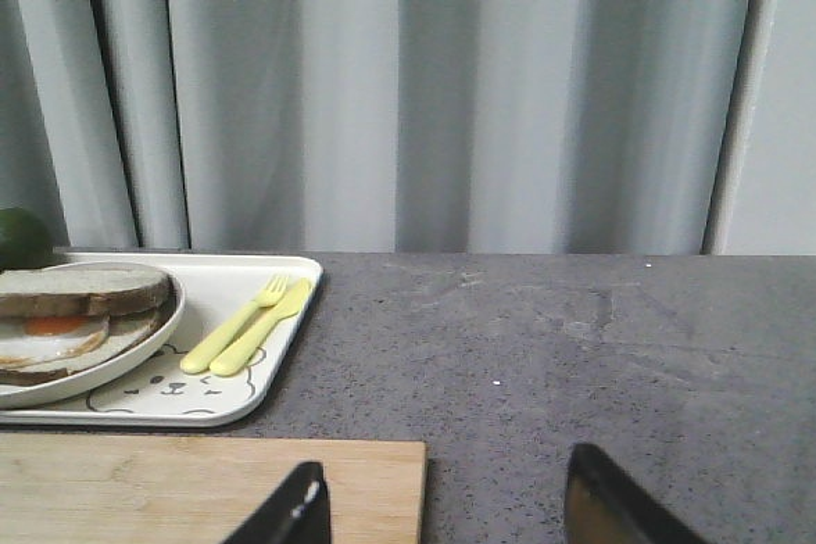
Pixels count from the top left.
The side of the gripper that the round white plate at x=38, y=394 is on is the left.
To land the fingertips on the wooden cutting board at x=108, y=514, translate the gripper 0.18 meters to the left, 0.15 meters down and 0.20 meters forward.
The straight-line distance between the gripper tips and the pale yellow fork at x=199, y=360 is 0.43 meters.
Ignoring sideways offset, the tray at x=156, y=394 is ahead of the fingertips along the tool axis by 0.33 meters.
Relative to my fingers, the tray at x=156, y=394 is on my left.
